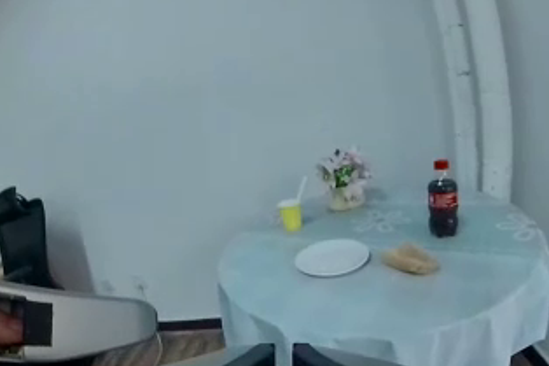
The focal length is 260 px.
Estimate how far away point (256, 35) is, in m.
1.028
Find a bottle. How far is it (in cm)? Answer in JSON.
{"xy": [441, 190], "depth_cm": 47.9}
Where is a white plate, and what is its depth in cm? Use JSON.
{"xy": [336, 256], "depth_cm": 53.9}
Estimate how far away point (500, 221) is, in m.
0.503
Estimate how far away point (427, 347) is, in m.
0.299
